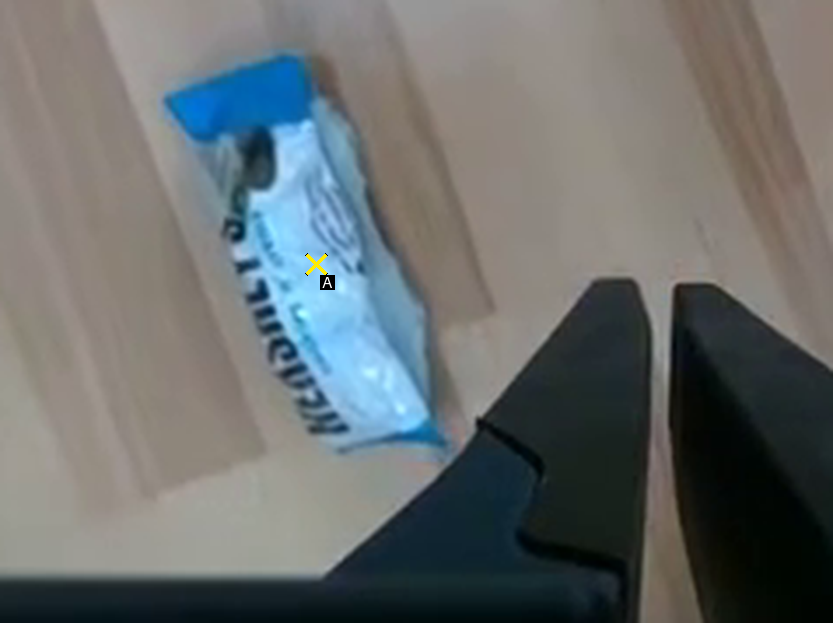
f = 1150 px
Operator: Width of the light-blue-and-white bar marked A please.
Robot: 1.2 in.
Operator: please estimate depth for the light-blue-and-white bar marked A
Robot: 9.0 in.
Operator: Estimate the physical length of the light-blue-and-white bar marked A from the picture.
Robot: 3.2 in.
